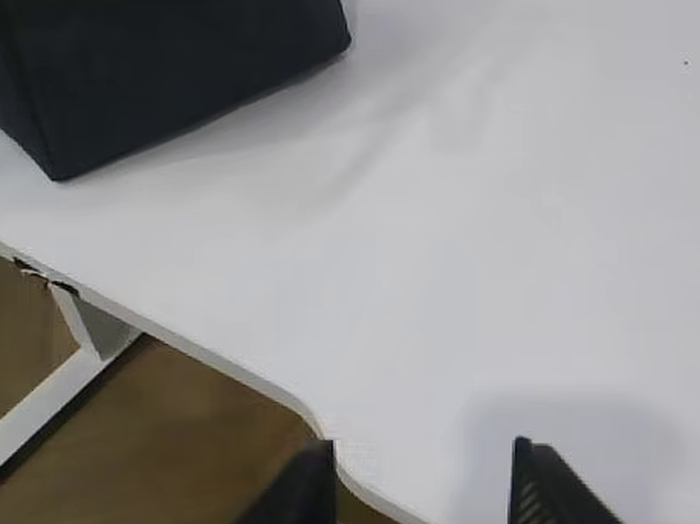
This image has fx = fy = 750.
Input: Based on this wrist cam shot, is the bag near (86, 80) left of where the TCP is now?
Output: yes
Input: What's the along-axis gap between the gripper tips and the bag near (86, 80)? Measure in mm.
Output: Something like 355 millimeters.
